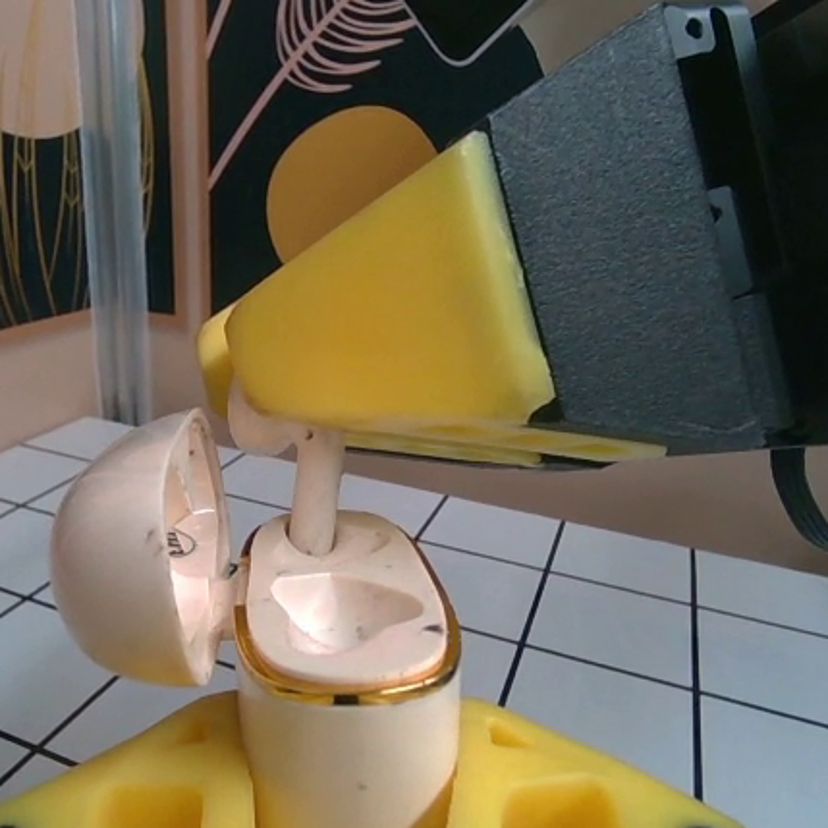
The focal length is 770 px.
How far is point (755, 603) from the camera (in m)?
0.528
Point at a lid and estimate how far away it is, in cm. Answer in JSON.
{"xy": [143, 587], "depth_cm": 7.2}
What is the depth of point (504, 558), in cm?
57.3
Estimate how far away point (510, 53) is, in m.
0.608
